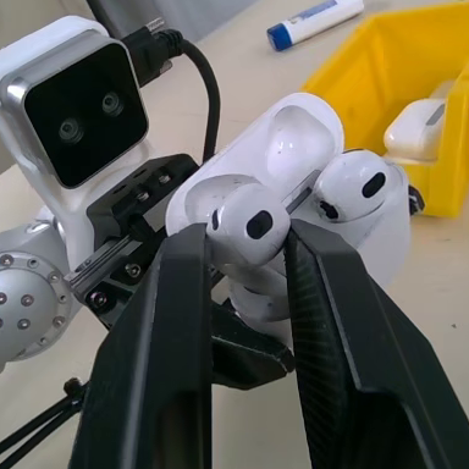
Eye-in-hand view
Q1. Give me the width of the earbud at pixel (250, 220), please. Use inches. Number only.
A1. 0.7

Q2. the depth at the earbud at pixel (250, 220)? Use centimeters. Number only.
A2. 9.8

